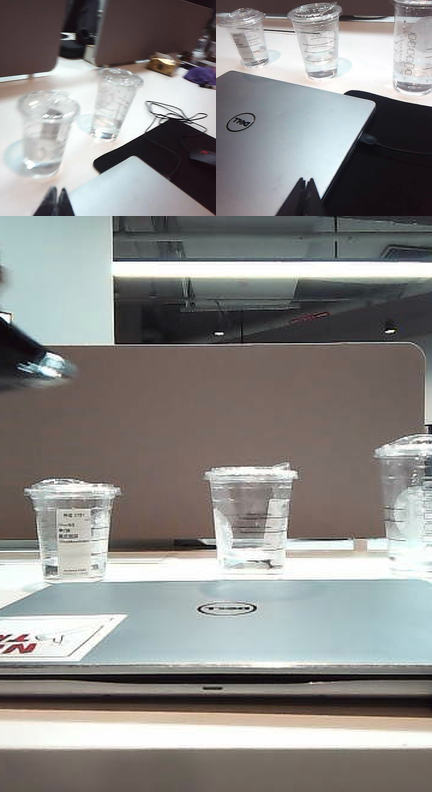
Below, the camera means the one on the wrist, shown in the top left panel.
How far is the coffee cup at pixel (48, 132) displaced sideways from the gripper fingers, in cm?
3.7 cm left

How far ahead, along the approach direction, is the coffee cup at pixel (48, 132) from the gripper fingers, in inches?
7.4 in

